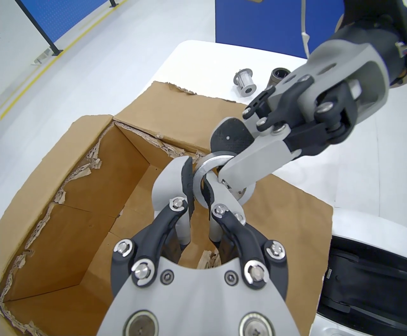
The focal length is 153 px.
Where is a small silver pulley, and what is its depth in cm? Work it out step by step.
Position in the image: (244, 81)
Opposite edges: (241, 69), (248, 96)
Apparent size = sqrt((248 - 241)^2 + (96 - 69)^2) = 28 px
Actual size ≈ 7.7 cm
Distance = focal length * actual size / apparent size = 153 * 7.7 / 28 = 42.1 cm
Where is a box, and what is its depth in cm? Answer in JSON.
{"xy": [79, 197], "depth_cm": 23.3}
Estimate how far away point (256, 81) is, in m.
0.468
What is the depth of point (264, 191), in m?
0.173
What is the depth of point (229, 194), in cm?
10.4
